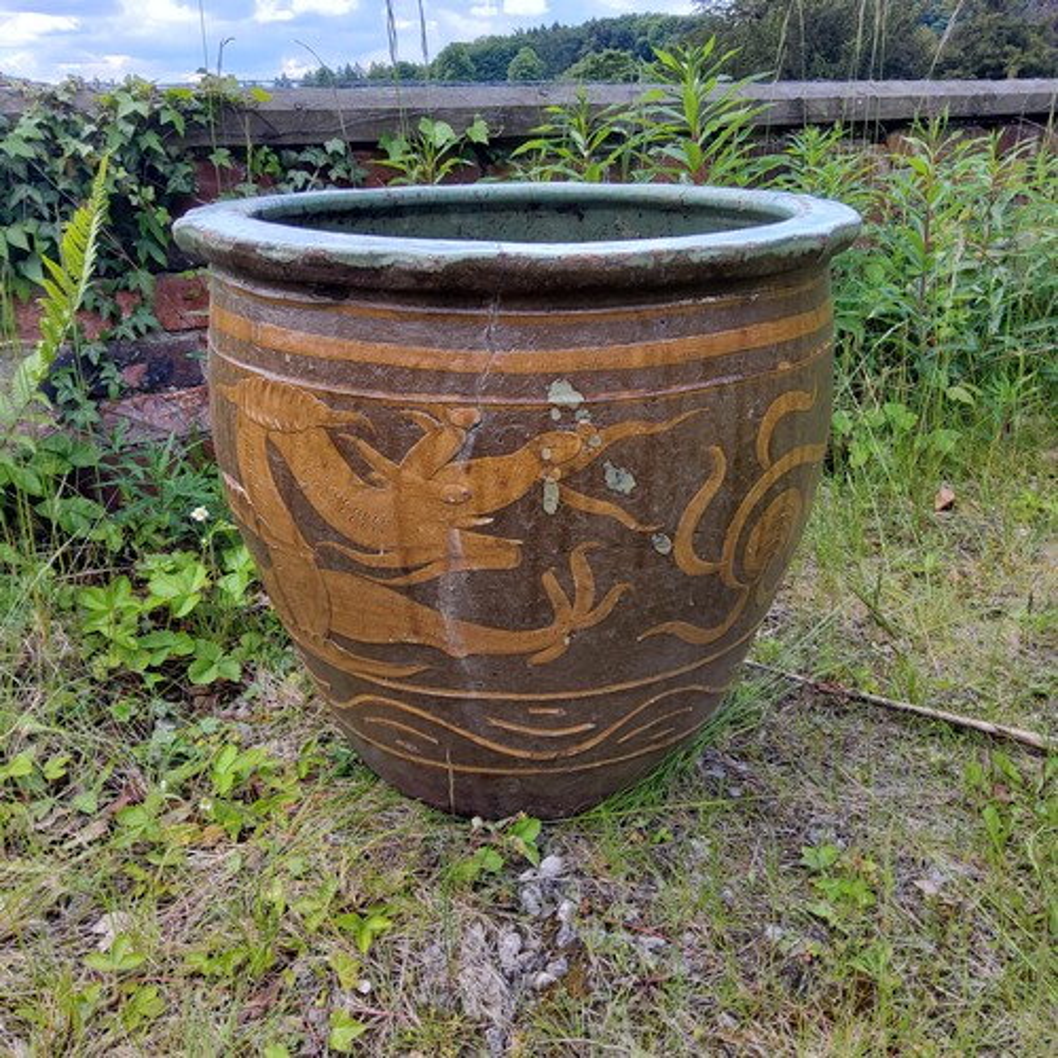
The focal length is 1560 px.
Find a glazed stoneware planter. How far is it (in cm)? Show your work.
Pixel: (521, 458)
Edge pixels: (496, 813), (540, 185)
Size in pixels = sqrt((540 - 496)^2 + (813 - 185)^2) = 630 px
Physical size ≈ 66.0 cm
Depth = focal length * physical size / size in pixels = 1560 * 66.0 / 630 = 163.4 cm
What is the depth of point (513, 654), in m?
1.677
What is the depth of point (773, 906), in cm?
181.6
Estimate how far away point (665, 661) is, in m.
1.753
